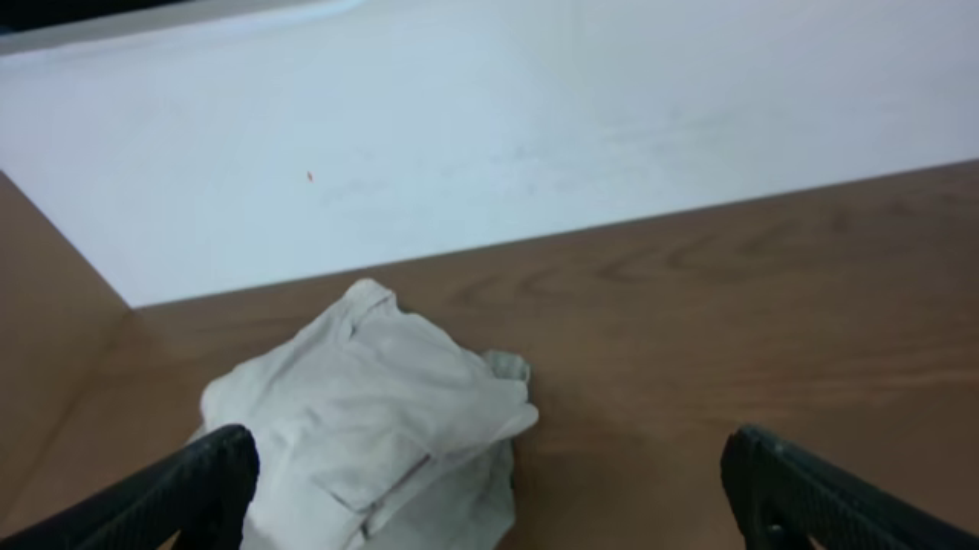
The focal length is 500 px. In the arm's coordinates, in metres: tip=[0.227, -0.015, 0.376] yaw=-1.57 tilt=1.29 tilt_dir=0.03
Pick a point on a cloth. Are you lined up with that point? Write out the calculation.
Cloth: pixel (383, 413)
Spot straight below the gripper: below the image
Gap right in the image ≈ -0.106 m
Gap up in the image ≈ 0.153 m
Image right, in the arm's axes = (cos(yaw), sin(yaw)) = (cos(-1.57), sin(-1.57)) = (0.001, -1.000)
Image up, in the arm's axes = (-sin(yaw), cos(yaw)) = (1.000, 0.001)
Move = gap right × image right + gap up × image up = -0.106 × (0.001, -1.000) + 0.153 × (1.000, 0.001) = (0.153, 0.106) m
New position = tip + move = (0.227, -0.015) + (0.153, 0.106) = (0.380, 0.091) m
Length of the move = √(0.153² + 0.106²) = 0.186 m
Lined up (within 0.02 m)? 0.186 ≥ 0.02, so no
